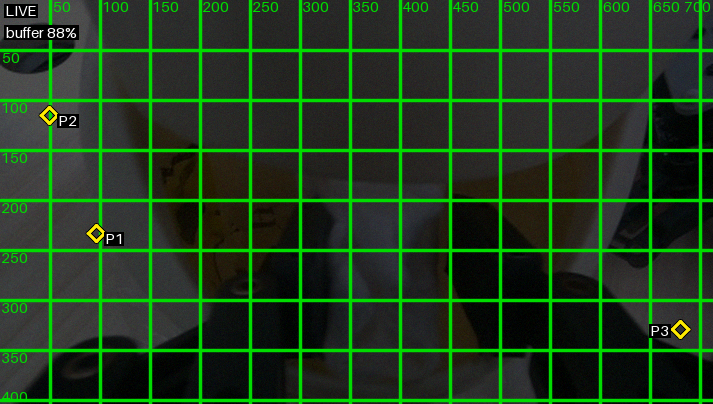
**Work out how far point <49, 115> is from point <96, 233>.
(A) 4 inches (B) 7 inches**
(A)

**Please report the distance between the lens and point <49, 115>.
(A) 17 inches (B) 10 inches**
(B)

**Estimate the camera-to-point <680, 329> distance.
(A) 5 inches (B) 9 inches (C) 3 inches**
(B)

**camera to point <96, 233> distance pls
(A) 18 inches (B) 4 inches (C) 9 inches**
(C)

